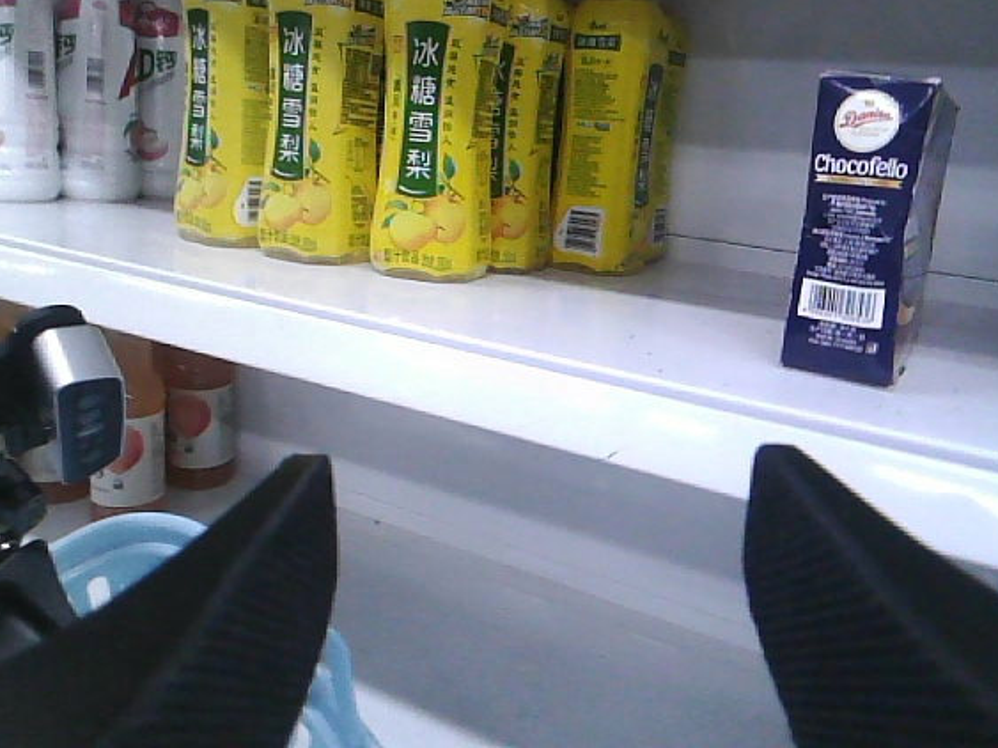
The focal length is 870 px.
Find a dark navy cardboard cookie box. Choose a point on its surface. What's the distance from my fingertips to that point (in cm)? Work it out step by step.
Where the fingertips would meet: at (542, 519), depth: about 12.0 cm
Dark navy cardboard cookie box: at (883, 128), depth: about 32.0 cm
Forward = object depth - fingertip depth = 32.0 - 12.0 = 20.0 cm
Right of the fingertips: about 12.4 cm
Down from the fingertips: about -9.3 cm
Total distance = sqrt(forward^2 + right^2 + down^2) = sqrt(20.0^2 + 12.4^2 + (-9.3)^2) = 25.3 cm
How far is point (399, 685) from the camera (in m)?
0.611
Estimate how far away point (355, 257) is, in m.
0.511
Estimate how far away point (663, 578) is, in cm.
70.3
